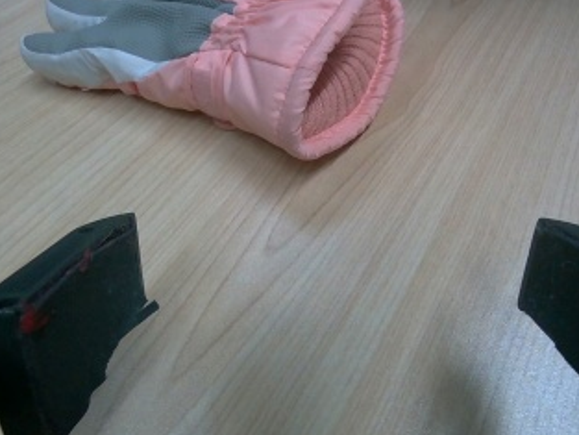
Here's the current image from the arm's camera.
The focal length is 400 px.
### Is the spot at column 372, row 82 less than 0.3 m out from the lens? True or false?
true

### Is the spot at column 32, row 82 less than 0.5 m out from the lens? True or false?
true

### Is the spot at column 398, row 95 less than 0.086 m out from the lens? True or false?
false

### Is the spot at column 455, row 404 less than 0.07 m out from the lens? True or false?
false

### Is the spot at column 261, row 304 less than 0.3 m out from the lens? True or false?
true

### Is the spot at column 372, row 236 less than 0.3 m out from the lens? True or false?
true

